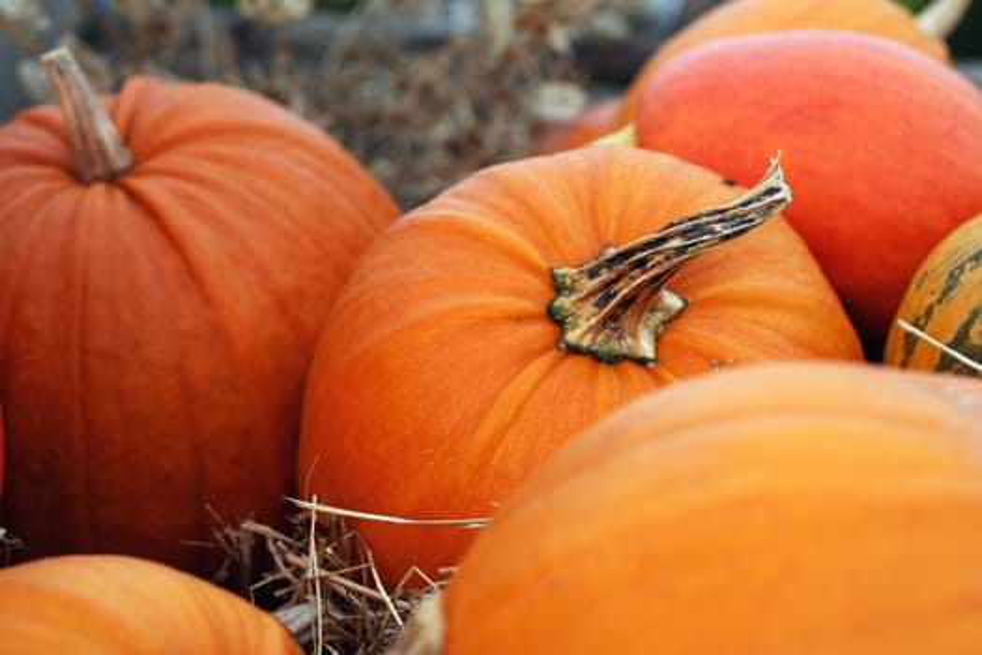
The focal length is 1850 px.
<question>Okay, and how long is the pumpkin stem near <642, 272>?</question>
<answer>118mm</answer>
<question>Range to the pumpkin stem near <642, 272>?</question>
<answer>772mm</answer>
<question>What depth does the camera see the pumpkin near <539, 332> at?</question>
<answer>806mm</answer>
